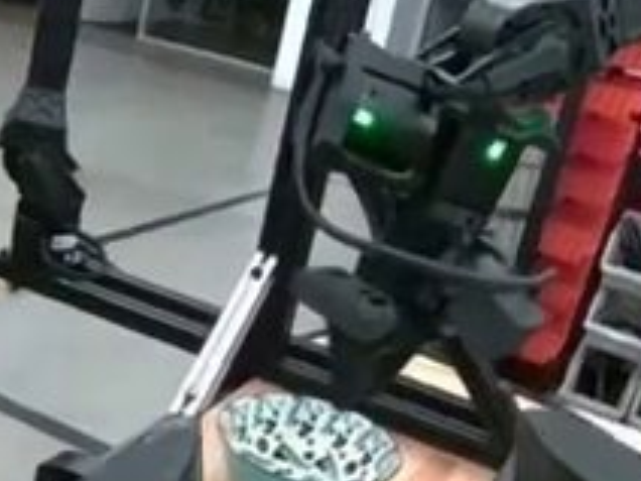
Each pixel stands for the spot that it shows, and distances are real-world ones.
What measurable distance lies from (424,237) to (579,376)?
2017 mm

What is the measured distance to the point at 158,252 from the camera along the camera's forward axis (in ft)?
11.116

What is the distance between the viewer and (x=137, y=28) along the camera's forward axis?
17.744 feet

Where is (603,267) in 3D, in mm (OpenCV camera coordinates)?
(670, 68, 2371)

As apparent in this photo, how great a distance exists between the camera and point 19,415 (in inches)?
89.05

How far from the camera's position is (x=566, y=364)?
2596 millimetres

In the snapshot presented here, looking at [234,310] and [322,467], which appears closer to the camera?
[322,467]

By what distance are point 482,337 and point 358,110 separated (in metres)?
0.160

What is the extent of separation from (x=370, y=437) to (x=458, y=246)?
15.1cm

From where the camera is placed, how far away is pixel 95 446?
7.203ft

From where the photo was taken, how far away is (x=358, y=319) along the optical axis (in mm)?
558

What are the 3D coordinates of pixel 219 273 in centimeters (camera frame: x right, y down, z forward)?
(-35.0, 11.6, 331.6)

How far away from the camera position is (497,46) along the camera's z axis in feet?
1.827

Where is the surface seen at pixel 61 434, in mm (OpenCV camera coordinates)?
(-605, 452, 2221)

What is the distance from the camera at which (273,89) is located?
213.03 inches

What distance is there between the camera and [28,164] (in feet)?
2.852

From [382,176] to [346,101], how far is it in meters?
0.056

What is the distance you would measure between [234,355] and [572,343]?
1.967 metres

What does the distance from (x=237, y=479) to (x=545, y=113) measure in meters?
0.291
